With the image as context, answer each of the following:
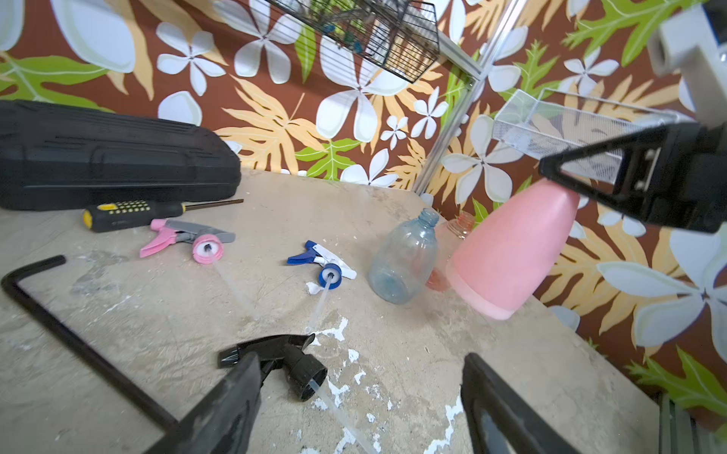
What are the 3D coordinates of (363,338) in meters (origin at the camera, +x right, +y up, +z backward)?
(0.002, -0.132, -0.317)

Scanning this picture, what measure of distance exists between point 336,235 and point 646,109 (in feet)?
2.195

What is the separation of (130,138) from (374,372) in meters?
0.404

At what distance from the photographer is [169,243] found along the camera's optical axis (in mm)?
295

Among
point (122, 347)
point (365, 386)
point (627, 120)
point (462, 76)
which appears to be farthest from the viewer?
point (462, 76)

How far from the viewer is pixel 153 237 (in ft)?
1.006

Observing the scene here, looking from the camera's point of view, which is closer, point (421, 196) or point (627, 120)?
point (627, 120)

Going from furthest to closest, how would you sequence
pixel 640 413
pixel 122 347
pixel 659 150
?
pixel 640 413 > pixel 122 347 > pixel 659 150

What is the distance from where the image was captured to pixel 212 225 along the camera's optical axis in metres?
0.362

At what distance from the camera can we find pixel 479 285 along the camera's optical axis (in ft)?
0.858

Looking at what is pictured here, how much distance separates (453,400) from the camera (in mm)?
299

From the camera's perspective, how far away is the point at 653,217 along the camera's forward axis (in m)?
0.185

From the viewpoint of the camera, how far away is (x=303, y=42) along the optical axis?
49.7 centimetres

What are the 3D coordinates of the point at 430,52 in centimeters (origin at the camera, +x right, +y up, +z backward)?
(16.6, 39.1, -61.7)

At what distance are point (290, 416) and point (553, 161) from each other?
12.23 inches

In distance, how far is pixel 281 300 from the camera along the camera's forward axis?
0.310 meters

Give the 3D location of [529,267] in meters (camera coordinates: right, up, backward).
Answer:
(0.160, -0.038, -0.244)

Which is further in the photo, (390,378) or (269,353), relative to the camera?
(390,378)

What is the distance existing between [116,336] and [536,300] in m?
0.740

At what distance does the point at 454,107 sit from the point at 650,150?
0.712 meters

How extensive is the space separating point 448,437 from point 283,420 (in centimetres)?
17.0

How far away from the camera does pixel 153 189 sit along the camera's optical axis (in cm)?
32.7

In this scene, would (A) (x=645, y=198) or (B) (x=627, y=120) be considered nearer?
(A) (x=645, y=198)
